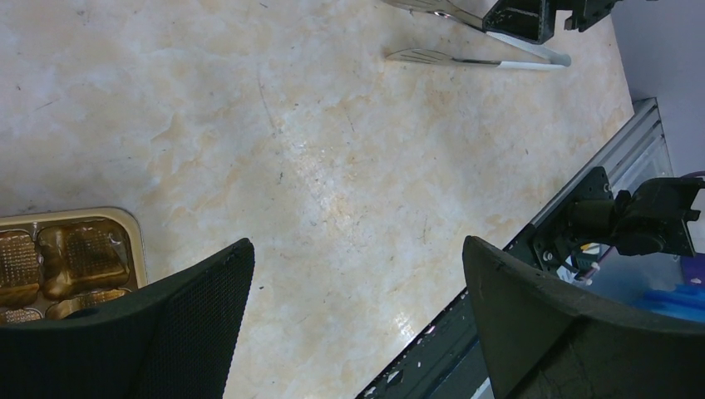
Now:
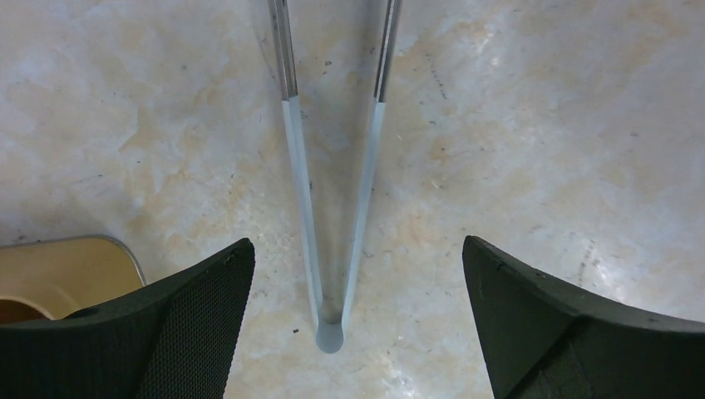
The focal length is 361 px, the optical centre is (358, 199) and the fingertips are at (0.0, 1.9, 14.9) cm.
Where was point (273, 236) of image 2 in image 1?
[252, 209]
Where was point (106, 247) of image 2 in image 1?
[116, 217]
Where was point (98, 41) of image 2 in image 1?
[156, 69]
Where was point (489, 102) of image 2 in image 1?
[373, 136]
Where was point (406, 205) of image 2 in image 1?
[335, 190]
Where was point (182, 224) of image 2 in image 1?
[188, 198]
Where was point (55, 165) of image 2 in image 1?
[91, 147]
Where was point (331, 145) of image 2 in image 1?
[295, 150]
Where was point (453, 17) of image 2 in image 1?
[355, 92]
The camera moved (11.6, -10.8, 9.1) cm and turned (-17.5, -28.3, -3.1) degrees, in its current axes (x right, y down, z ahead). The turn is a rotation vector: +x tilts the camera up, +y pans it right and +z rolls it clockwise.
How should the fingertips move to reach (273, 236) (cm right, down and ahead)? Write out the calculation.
Same point in image 1: (252, 209)
Lens distortion: small
Corrected for the turn = (252, 209) rotated by (17.5, 28.3, 3.1) degrees = (438, 94)
Disparity in x = 438 − 273 = 165 px
Pixels from centre = 438 − 358 = 80 px
Depth = (focal length × move right − pixels from centre × move ahead) / disparity = (361 × 11.6 − 80 × 9.1) / 165 = (4187.6 − 728) / 165 = 3459.6 / 165 = 21.0 cm
Right of the camera = (x − centre x) × depth / focal length = (273 − 358) × 21.0 / 361 = -4.9 cm
Down from the camera = (y − centre y) × depth / focal length = (236 − 199) × 21.0 / 361 = 2.2 cm
Offset = (right, down, depth) − fingertips = (-4.9, 2.2, 21.0) − (0.0, 1.9, 14.9) = (-4.9, 0.3, 6.1) cm
Would the fingertips close on that exact spot? no
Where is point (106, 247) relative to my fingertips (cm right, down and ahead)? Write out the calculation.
Same point in image 1: (116, 217)
Lens distortion: small
Corrected for the turn = (116, 217) rotated by (17.5, 28.3, 3.1) degrees = (322, 102)
Disparity in x = 322 − 106 = 216 px
Pixels from centre = 322 − 358 = -36 px
Depth = (focal length × move right − pixels from centre × move ahead) / disparity = (361 × 11.6 − (-36) × 9.1) / 216 = (4187.6 − (-327.6)) / 216 = 4515.2 / 216 = 20.9 cm
Right of the camera ≈ -14.8 cm
Down from the camera ≈ 2.8 cm
Offset = (right, down, depth) − fingertips = (-14.8, 2.8, 20.9) − (0.0, 1.9, 14.9) = (-14.8, 0.9, 6.0) cm
Would the fingertips close on that exact spot? no
